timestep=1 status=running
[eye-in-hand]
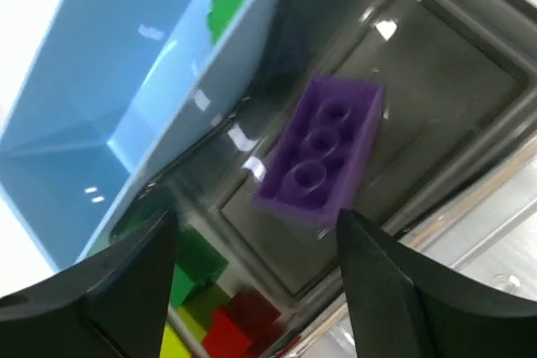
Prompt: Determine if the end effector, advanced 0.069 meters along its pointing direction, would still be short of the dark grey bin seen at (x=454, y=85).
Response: no

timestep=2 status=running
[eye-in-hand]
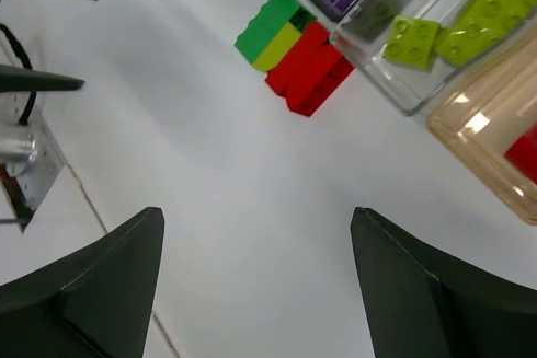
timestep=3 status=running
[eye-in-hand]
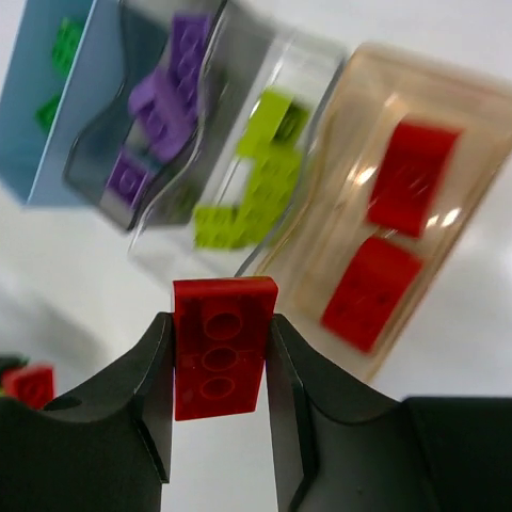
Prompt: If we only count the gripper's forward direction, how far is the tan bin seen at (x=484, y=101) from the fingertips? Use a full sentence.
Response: Projected onto the approach axis, the distance from the fingertips to the tan bin seen at (x=484, y=101) comes to 0.126 meters.

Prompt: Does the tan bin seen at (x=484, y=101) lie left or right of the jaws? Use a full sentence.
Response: To center on the tan bin seen at (x=484, y=101), the arm must translate right.

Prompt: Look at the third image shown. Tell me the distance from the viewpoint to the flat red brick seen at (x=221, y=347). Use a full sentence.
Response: The estimated depth of the flat red brick seen at (x=221, y=347) from the camera is 0.139 meters.

